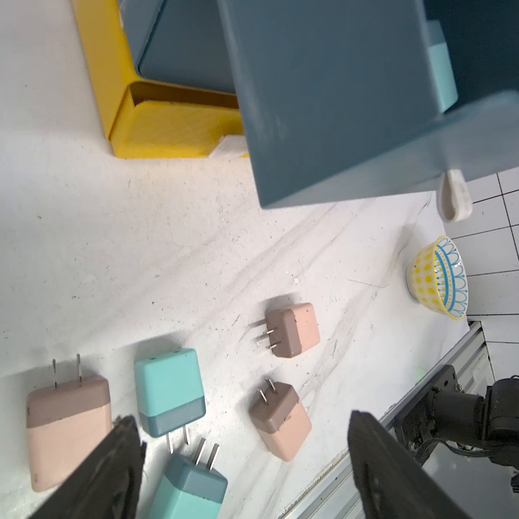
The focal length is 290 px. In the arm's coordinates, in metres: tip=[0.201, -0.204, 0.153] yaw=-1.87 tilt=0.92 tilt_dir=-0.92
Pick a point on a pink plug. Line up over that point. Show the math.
Pink plug: at (68, 432)
Going straight down, the gripper lands at: (116, 376)
Error right in the picture ≈ -0.029 m
Error up in the picture ≈ -0.025 m
Picture right, in the arm's axes = (cos(yaw), sin(yaw)) = (cos(-1.87), sin(-1.87)) = (-0.295, -0.956)
Picture up, in the arm's axes = (-sin(yaw), cos(yaw)) = (0.956, -0.295)
Move = error right * picture right + error up * picture up = -0.029 * (-0.295, -0.956) + (-0.025) * (0.956, -0.295) = (-0.015, 0.035) m
Target = tip + move = (0.201, -0.204) + (-0.015, 0.035) = (0.186, -0.169) m
Length of the move = sqrt((-0.015)^2 + 0.035^2) = 0.038 m
Already lined up (within 0.02 m)? 0.038 >= 0.02, so no
